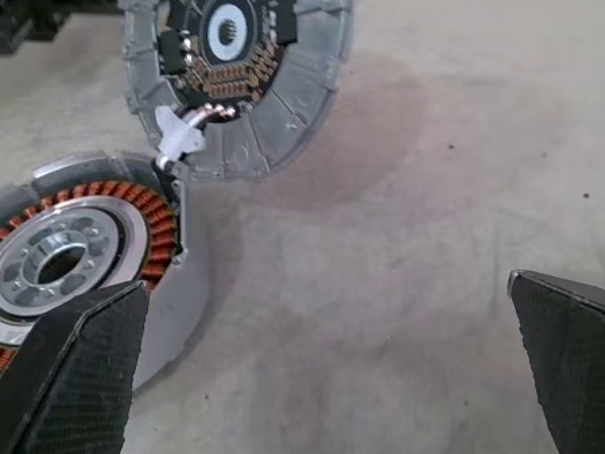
the surface at column 301, row 140 distance to camera = 0.14 m
sensor-to-surface at column 235, row 177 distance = 0.16 m
farther target (the surface at column 213, row 233, the surface at column 228, row 112) = the surface at column 213, row 233
the surface at column 228, row 112 → the surface at column 252, row 175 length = 0.02 m
estimated depth of the surface at column 161, row 262 = 0.15 m
